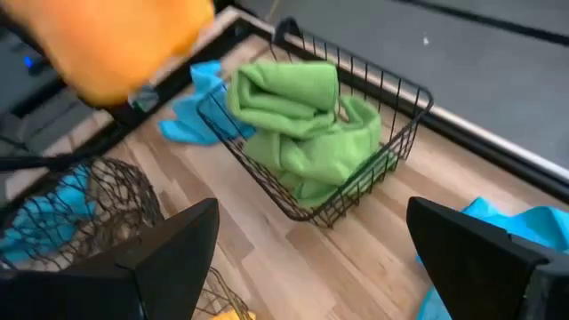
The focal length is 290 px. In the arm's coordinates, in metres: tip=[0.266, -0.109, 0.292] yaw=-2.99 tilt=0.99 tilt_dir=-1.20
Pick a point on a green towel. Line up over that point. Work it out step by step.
Green towel: at (313, 147)
Where the gripper would land: (379, 309)
Error right in the picture ≈ -0.049 m
Error up in the picture ≈ 0.190 m
Picture right, in the arm's axes = (cos(yaw), sin(yaw)) = (cos(-2.99), sin(-2.99)) = (-0.989, -0.151)
Picture up, in the arm's axes = (-sin(yaw), cos(yaw)) = (0.151, -0.989)
Move = error right × picture right + error up × picture up = -0.049 × (-0.989, -0.151) + 0.190 × (0.151, -0.989) = (0.077, -0.181) m
Target = tip + move = (0.266, -0.109) + (0.077, -0.181) = (0.343, -0.290) m
Length of the move = √(0.077² + (-0.181)²) = 0.197 m
Lined up to begin with (within 0.02 m)? 0.197 ≥ 0.02, so no
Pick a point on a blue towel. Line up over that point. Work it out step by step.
Blue towel: at (540, 225)
Where the gripper would land: (379, 309)
Error right in the picture ≈ 0.189 m
Error up in the picture ≈ 0.073 m
Picture right, in the arm's axes = (cos(yaw), sin(yaw)) = (cos(-2.99), sin(-2.99)) = (-0.989, -0.151)
Picture up, in the arm's axes = (-sin(yaw), cos(yaw)) = (0.151, -0.989)
Move = error right × picture right + error up × picture up = 0.189 × (-0.989, -0.151) + 0.073 × (0.151, -0.989) = (-0.176, -0.101) m
Target = tip + move = (0.266, -0.109) + (-0.176, -0.101) = (0.090, -0.210) m
Length of the move = √((-0.176)² + (-0.101)²) = 0.203 m
Lined up to begin with (within 0.02 m)? 0.203 ≥ 0.02, so no
